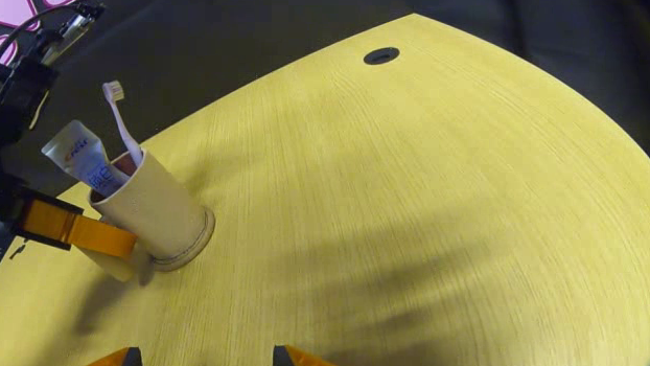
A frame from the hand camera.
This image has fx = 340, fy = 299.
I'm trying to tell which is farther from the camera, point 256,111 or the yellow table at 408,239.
point 256,111
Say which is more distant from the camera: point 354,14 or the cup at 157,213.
point 354,14
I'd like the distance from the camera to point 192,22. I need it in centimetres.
45.2 centimetres
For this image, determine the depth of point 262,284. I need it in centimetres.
23.8 centimetres
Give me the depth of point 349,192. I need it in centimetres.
28.1 centimetres
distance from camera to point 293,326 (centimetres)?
20.2 centimetres
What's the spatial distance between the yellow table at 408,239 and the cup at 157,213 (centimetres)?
20.9 centimetres
